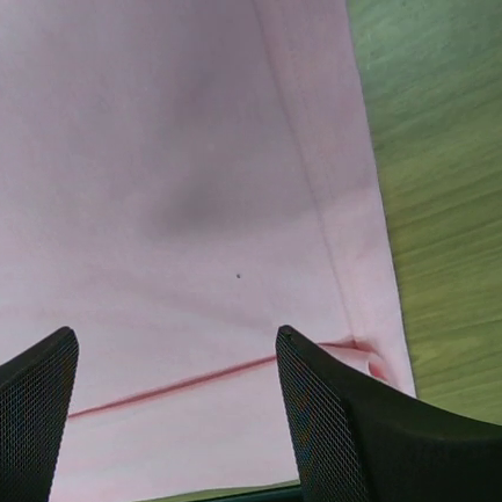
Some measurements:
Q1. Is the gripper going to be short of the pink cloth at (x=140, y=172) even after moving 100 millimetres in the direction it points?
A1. no

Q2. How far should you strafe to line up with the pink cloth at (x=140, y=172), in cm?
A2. left 1.2

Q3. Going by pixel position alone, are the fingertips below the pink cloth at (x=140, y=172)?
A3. yes

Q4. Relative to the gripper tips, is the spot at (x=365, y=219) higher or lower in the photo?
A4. higher

